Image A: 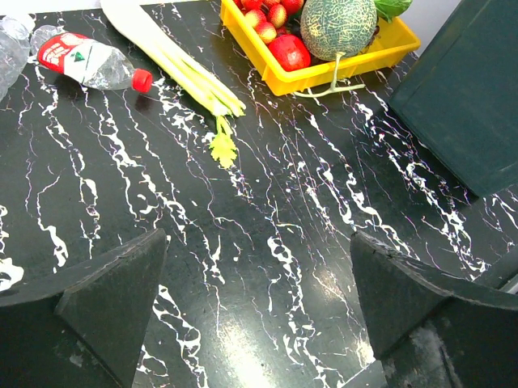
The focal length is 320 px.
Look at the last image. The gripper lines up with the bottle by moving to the left.
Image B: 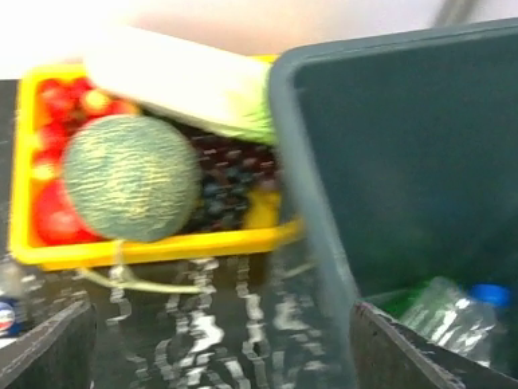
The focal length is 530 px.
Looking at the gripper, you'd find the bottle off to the right in this shot.
